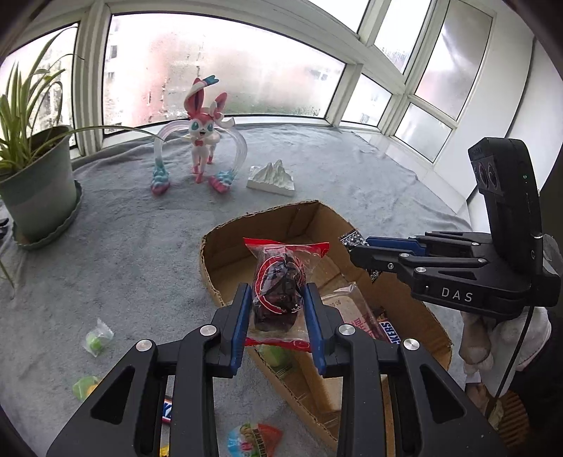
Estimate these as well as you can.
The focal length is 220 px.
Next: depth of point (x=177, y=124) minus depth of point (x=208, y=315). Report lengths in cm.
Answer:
I'd say 9.7 cm.
